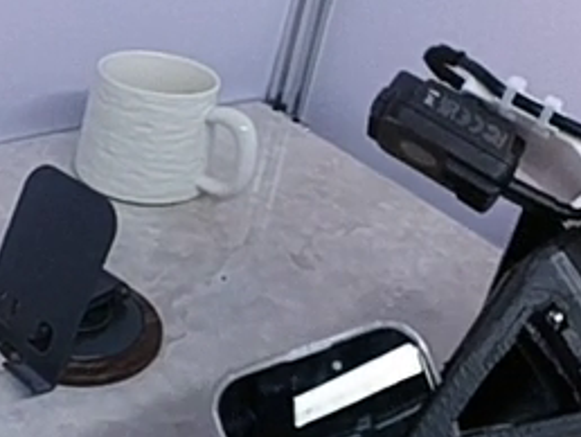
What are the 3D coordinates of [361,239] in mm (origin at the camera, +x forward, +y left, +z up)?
(589, -52, -16)

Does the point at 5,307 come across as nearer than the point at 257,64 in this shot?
Yes

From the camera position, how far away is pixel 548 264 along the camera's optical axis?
0.237 m

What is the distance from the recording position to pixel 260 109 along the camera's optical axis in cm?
77.3

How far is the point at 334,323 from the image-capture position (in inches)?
19.12

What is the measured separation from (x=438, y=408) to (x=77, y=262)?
198 millimetres

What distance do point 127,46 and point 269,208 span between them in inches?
8.29

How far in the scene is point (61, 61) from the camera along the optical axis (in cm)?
63.9

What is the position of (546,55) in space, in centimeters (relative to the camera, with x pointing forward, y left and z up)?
(65.5, -21.8, 14.4)

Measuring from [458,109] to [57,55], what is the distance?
457 mm

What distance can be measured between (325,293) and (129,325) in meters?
0.143

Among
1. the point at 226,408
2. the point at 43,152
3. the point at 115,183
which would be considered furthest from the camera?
the point at 43,152

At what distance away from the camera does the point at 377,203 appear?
2.134 ft

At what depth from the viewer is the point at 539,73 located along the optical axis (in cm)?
66.4

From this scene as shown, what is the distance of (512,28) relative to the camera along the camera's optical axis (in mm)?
673

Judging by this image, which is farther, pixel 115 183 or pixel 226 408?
pixel 115 183

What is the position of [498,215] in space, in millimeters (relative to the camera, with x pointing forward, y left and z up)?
(702, -187, 6)

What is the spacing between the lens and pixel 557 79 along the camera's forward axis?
2.144ft

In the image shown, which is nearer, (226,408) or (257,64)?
(226,408)

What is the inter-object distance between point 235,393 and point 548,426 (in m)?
0.101

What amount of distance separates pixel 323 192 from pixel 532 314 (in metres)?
0.407

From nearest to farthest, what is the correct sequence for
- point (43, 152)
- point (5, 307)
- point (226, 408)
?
point (226, 408)
point (5, 307)
point (43, 152)

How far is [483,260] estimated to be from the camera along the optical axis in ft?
1.992
